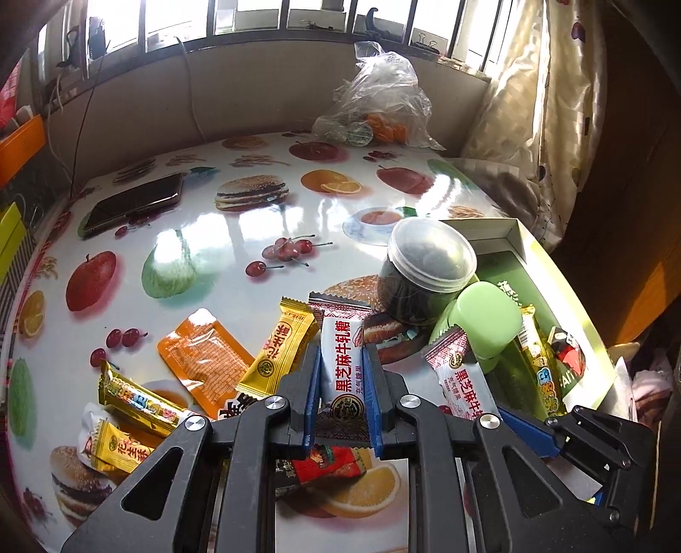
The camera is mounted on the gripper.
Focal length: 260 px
checking depth order, the gold bar at column 141, row 400 or the phone at column 131, row 204 nearer the camera?
Answer: The gold bar is the nearer one.
Camera-to-dark jar at column 425, row 272 range?
Answer: Somewhere near 16.6 cm.
Camera distance of the orange packet at column 204, row 362?
Answer: Close to 16.2 cm.
Of the yellow packet at column 285, row 353 and the red packet at column 323, row 463, which is a longer way from the camera?
Answer: It's the yellow packet.
The surface at column 473, row 385 is how far from the camera?
Answer: The camera is 11.3 cm from the surface at column 473, row 385.
Compute the depth of the surface at column 376, row 461 in camera coordinates.
Answer: 14.1 cm.
whats closer to the camera the surface at column 229, row 321 or the plastic bag at column 378, row 106
Answer: It looks like the surface at column 229, row 321 is nearer.
Say the depth of the surface at column 384, row 353.
Answer: The depth is 19.1 cm.
